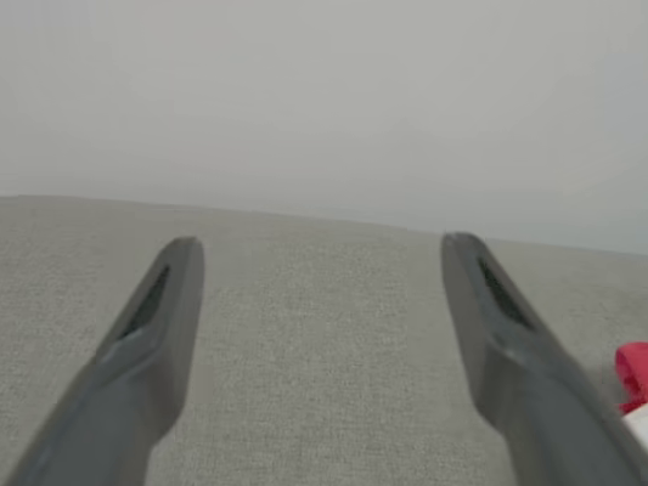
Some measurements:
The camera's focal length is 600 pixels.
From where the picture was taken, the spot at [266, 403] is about 317 mm away.
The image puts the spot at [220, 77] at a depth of 604 mm.
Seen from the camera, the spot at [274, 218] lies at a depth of 519 mm.
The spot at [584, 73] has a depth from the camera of 617 mm.
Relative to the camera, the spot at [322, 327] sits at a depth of 376 mm.
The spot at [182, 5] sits 570 mm from the camera.
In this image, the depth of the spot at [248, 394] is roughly 322 mm.
